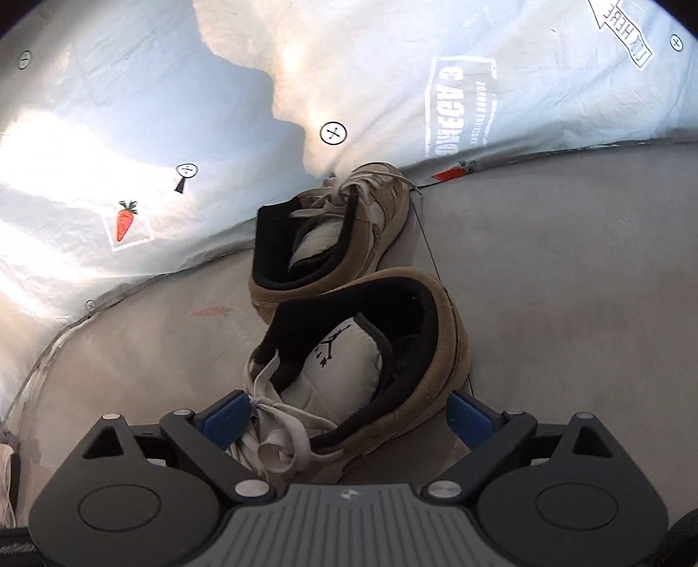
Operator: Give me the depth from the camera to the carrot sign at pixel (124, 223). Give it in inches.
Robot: 14.7 in
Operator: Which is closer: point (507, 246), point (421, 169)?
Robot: point (507, 246)
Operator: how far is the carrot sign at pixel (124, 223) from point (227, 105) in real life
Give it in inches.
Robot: 9.3 in
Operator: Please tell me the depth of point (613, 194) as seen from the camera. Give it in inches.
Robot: 9.8 in
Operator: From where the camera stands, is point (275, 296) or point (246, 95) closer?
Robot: point (275, 296)
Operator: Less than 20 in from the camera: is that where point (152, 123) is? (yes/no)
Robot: yes
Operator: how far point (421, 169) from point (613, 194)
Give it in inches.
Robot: 9.0 in
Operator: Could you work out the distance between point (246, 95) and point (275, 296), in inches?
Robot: 8.6 in
